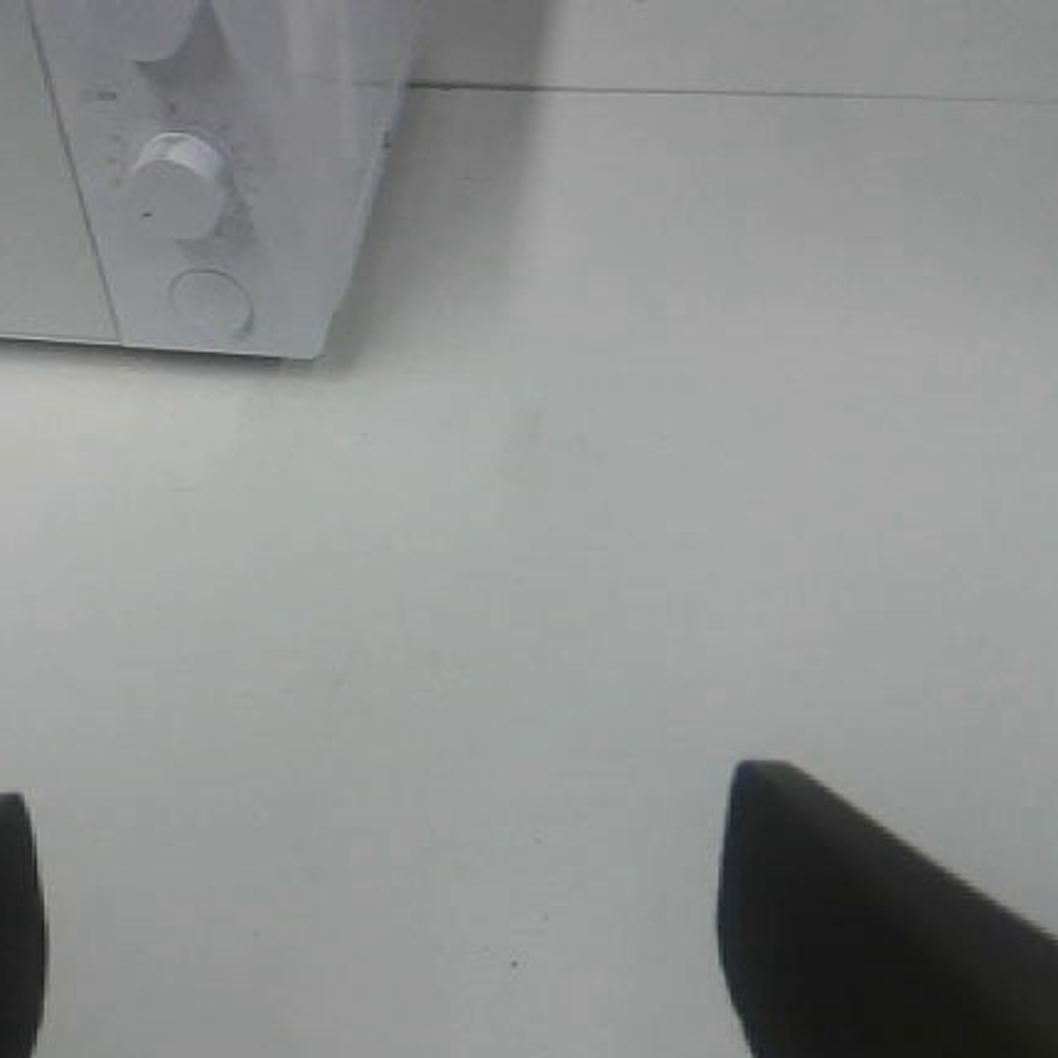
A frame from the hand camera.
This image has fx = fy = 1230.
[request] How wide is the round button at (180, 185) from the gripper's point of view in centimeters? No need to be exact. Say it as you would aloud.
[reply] Four centimetres
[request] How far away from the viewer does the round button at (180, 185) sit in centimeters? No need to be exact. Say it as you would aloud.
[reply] Forty-six centimetres
